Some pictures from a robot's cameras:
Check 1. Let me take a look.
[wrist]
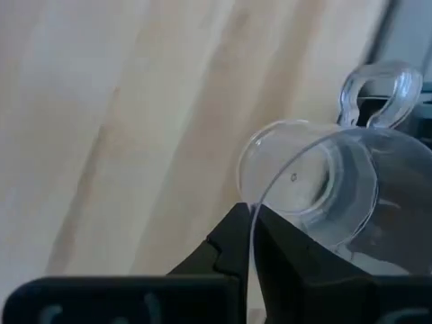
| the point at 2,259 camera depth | 6 inches |
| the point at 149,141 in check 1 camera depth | 7 inches |
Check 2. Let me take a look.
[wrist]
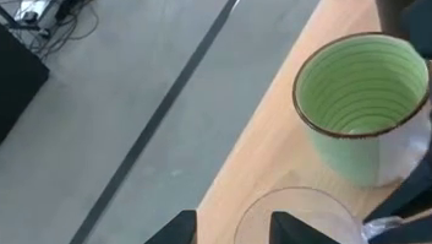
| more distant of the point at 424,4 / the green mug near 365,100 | the green mug near 365,100 |
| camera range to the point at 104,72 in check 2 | 97 inches |
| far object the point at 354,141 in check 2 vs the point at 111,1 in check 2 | the point at 111,1 in check 2 |
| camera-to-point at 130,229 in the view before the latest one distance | 7 inches |
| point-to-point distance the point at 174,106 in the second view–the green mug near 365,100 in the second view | 70 inches |
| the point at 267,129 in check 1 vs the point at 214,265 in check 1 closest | the point at 214,265 in check 1 |
